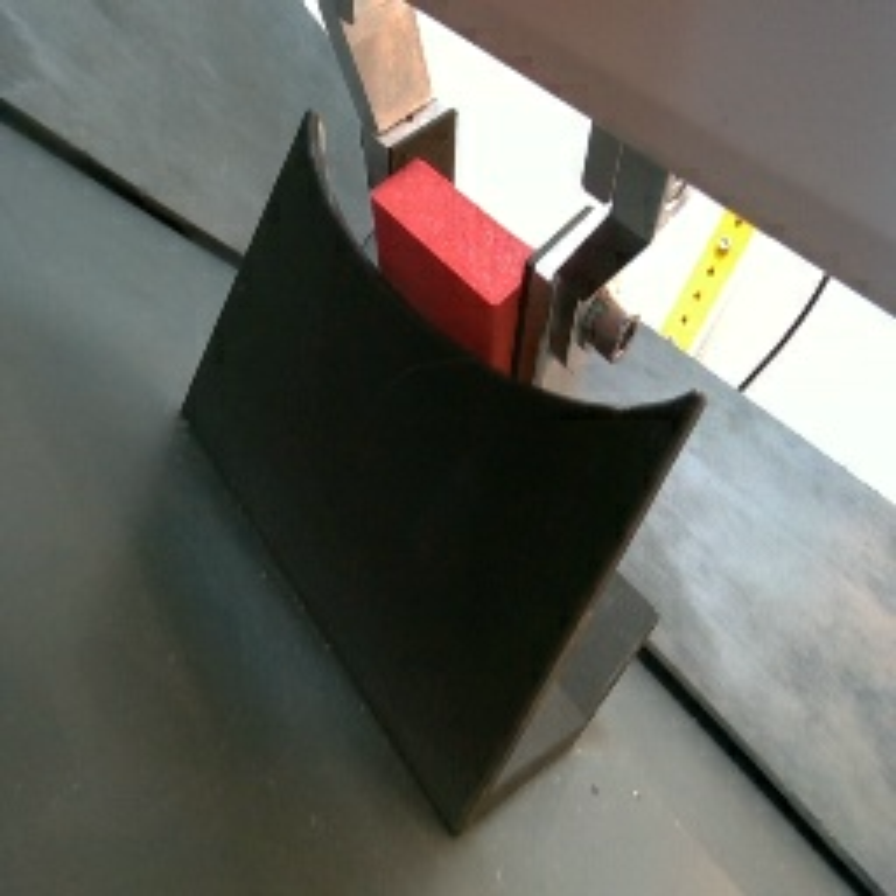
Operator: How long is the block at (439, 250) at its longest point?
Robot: Probably 4 centimeters.
